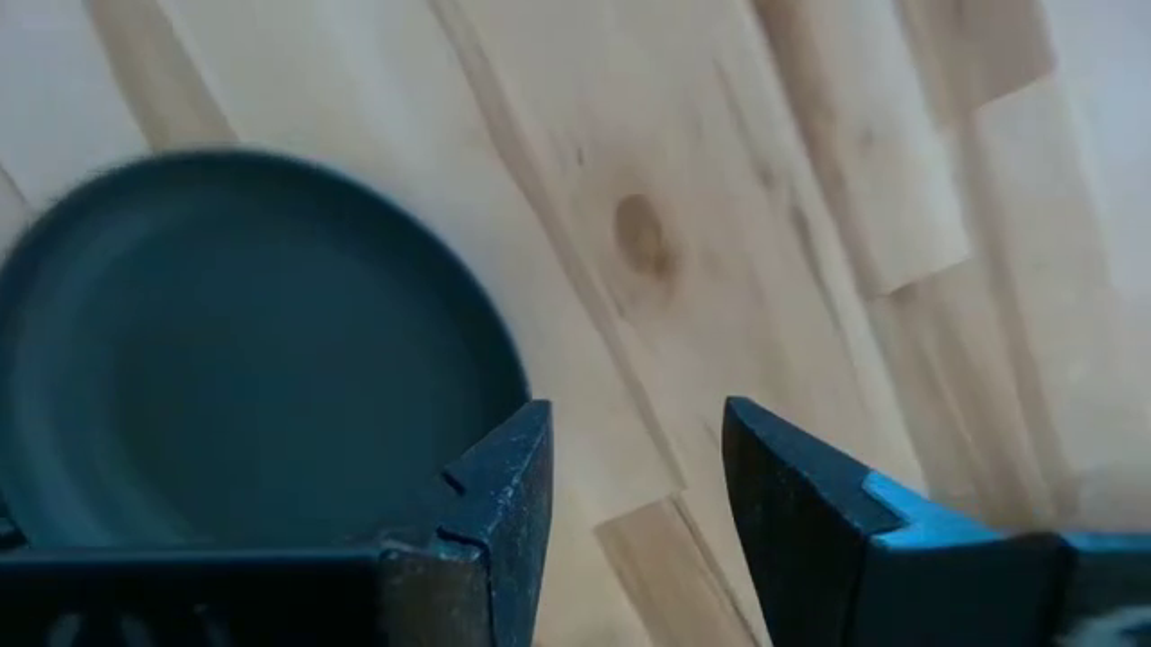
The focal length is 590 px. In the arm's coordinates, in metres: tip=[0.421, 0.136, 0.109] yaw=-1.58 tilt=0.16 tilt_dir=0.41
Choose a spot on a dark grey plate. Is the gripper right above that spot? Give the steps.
Dark grey plate: pixel (261, 365)
Going straight down, the gripper lands at: (634, 310)
Offset right in the picture ≈ -0.143 m
Offset up in the picture ≈ -0.022 m
Picture right, in the arm's axes = (cos(yaw), sin(yaw)) = (cos(-1.58), sin(-1.58)) = (-0.009, -1.000)
Picture up, in the arm's axes = (-sin(yaw), cos(yaw)) = (1.000, -0.009)
Move = offset right · picture right + offset up · picture up = -0.143 · (-0.009, -1.000) + (-0.022) · (1.000, -0.009) = (-0.021, 0.143) m
Target = tip + move = (0.421, 0.136) + (-0.021, 0.143) = (0.400, 0.279) m
Length of the move = √((-0.021)² + 0.143²) = 0.145 m
Lined up (within 0.02 m)? 0.145 ≥ 0.02, so no
